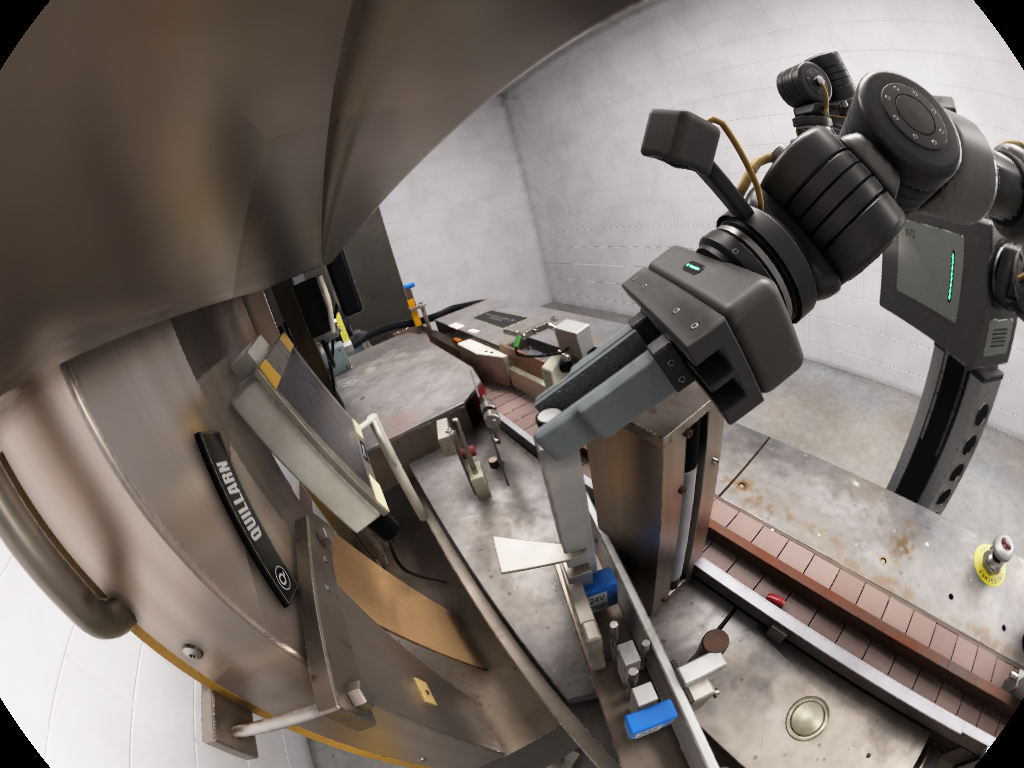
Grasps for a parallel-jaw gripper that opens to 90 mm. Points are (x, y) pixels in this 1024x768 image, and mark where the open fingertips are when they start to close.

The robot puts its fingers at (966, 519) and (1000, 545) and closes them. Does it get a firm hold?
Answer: No

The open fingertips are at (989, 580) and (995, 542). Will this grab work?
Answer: Yes

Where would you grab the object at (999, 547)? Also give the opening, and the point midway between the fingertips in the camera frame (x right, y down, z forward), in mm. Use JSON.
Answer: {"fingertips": [[975, 547], [1009, 573]], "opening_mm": 74, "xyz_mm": [556, 204, 93]}

